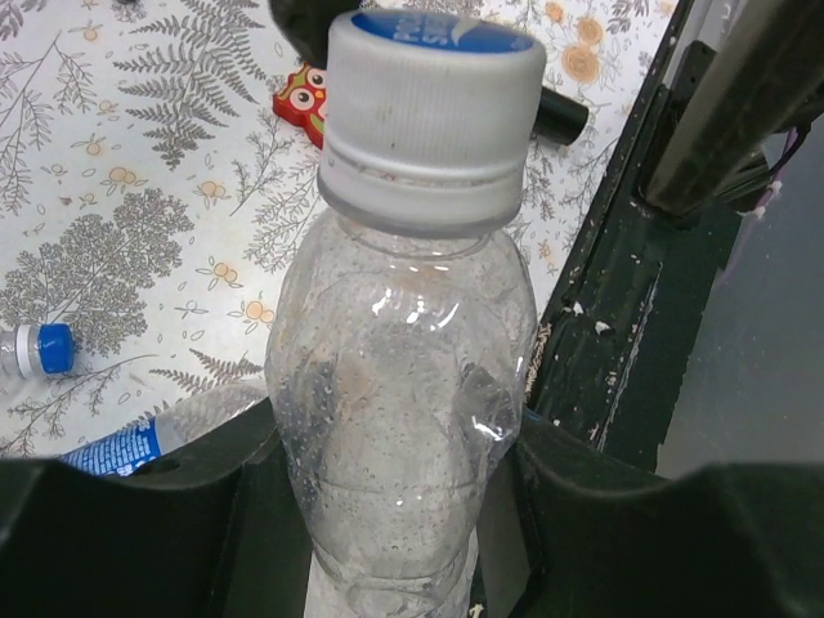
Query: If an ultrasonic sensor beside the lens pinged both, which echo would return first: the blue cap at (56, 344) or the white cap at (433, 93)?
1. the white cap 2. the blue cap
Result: 1
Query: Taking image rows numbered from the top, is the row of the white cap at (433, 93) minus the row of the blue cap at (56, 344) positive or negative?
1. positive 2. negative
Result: 2
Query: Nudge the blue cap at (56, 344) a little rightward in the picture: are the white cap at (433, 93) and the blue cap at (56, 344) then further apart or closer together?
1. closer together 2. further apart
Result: 1
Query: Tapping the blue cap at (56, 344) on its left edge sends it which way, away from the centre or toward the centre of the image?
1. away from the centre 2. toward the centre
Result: 2
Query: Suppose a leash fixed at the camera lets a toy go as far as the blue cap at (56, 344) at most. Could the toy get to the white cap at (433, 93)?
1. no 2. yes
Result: 2
